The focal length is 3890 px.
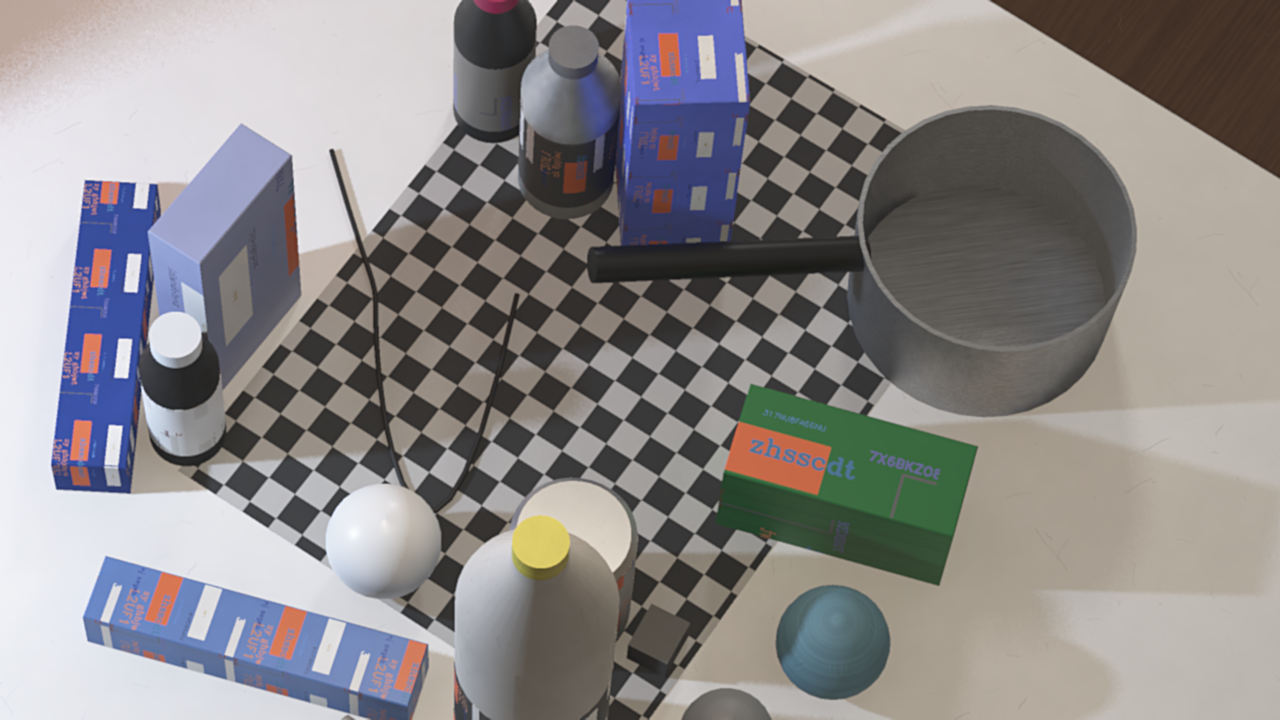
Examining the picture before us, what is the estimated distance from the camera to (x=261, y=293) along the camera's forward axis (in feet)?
7.699

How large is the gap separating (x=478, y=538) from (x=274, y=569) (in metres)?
0.124

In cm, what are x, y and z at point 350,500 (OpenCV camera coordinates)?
(-17.1, 8.3, 229.2)

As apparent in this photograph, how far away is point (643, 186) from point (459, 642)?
38.6 centimetres

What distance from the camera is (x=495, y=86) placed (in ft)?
7.901

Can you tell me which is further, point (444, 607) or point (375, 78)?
point (375, 78)

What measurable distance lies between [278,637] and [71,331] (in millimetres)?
239

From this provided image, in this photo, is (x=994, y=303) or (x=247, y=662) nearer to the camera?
(x=247, y=662)

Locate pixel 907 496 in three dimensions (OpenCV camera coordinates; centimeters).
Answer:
(15.8, 8.0, 229.1)

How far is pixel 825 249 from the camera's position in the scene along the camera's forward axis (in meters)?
2.335

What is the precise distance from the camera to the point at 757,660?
2321 mm

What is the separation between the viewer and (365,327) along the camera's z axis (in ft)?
7.900

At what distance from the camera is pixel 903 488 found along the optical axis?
2294 mm

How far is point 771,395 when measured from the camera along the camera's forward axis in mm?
2317

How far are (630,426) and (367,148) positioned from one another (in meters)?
0.255

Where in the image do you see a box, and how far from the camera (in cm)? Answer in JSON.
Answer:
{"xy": [255, 642], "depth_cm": 227.0}

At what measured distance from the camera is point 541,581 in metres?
2.016
